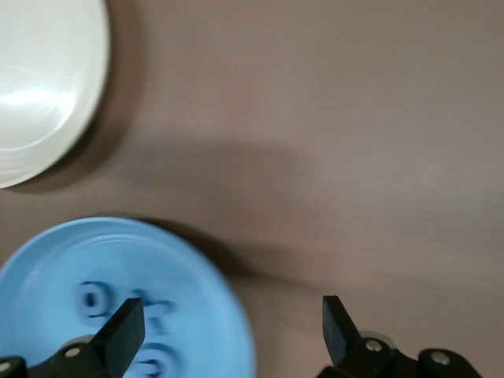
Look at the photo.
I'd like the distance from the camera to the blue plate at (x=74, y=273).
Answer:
22.4 centimetres
